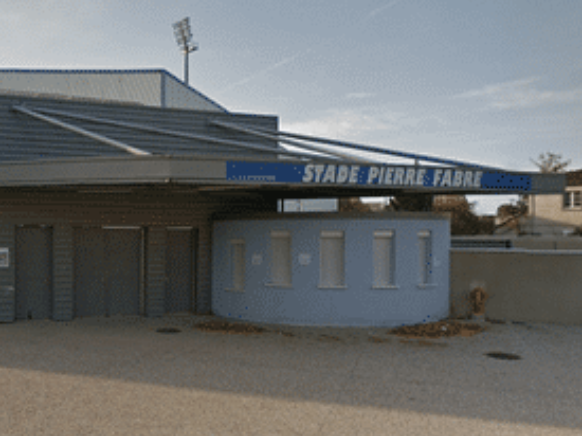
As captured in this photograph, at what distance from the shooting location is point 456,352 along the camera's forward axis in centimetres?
1300

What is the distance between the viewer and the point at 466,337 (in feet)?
48.6

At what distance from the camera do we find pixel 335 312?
15.7 m

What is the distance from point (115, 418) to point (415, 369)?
598 centimetres

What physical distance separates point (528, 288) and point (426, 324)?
386cm

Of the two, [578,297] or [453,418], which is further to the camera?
[578,297]

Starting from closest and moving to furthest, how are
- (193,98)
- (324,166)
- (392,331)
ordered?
(324,166) < (392,331) < (193,98)

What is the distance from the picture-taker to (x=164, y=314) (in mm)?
17320

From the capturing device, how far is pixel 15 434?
6.87m

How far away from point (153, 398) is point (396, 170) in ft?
25.4

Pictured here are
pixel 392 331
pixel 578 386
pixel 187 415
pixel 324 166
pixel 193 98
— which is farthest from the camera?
pixel 193 98

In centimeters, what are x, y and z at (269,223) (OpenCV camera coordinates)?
(-66, 16, 1617)

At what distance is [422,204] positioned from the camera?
64.9 feet

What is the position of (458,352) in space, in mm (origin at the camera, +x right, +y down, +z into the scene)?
(3614, 2967, 13012)

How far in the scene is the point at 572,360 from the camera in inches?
492

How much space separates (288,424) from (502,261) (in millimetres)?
11817

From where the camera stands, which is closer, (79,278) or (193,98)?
(79,278)

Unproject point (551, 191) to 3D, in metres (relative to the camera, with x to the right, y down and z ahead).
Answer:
(7.09, -0.72, 16.62)

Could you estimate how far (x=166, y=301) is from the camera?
17.5 metres

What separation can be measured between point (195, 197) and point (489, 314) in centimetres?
955

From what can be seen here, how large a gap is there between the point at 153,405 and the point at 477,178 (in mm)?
10276

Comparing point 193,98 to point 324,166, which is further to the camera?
point 193,98

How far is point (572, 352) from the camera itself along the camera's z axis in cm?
1339
